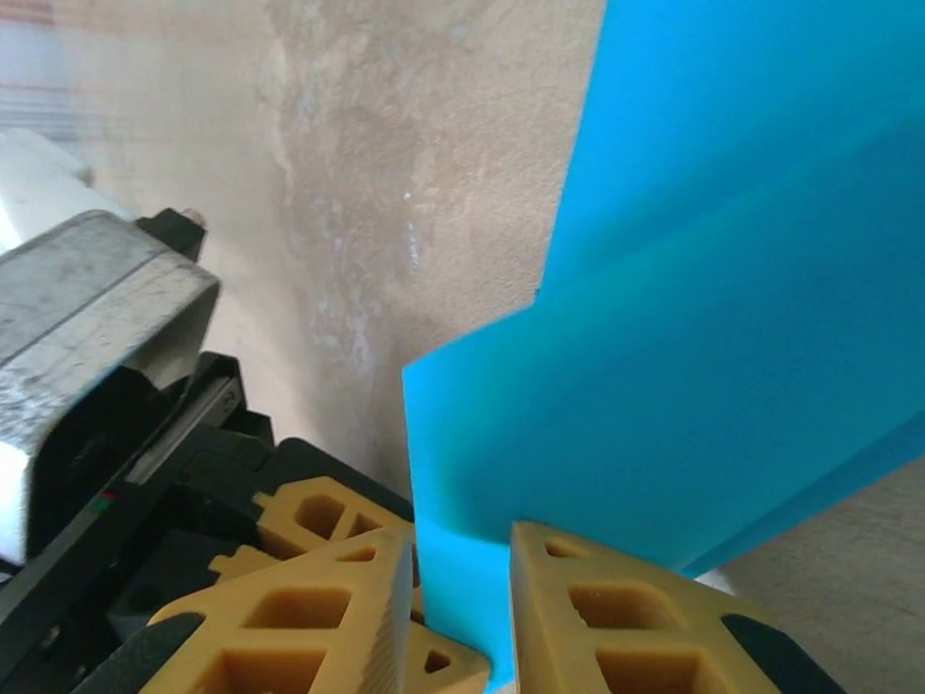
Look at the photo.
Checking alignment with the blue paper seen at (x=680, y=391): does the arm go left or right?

right

